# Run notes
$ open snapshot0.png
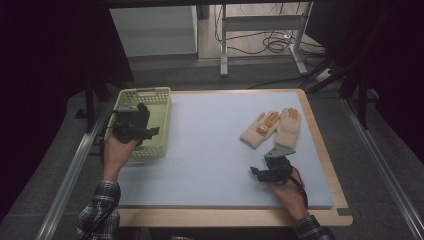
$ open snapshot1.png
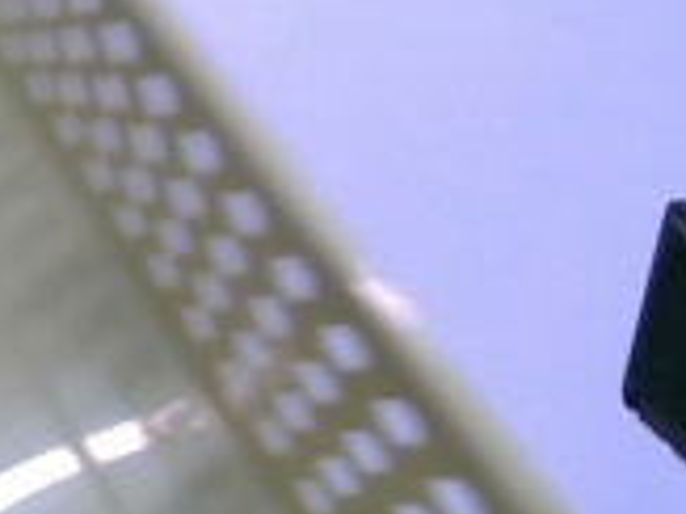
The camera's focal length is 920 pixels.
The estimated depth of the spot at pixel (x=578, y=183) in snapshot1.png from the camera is 284 mm.
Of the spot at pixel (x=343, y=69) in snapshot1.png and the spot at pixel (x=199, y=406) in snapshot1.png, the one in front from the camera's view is the spot at pixel (x=199, y=406) in snapshot1.png.
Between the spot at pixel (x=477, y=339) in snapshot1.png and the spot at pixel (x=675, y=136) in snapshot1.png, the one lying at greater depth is the spot at pixel (x=675, y=136) in snapshot1.png.
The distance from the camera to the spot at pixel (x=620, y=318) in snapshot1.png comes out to 265 mm.
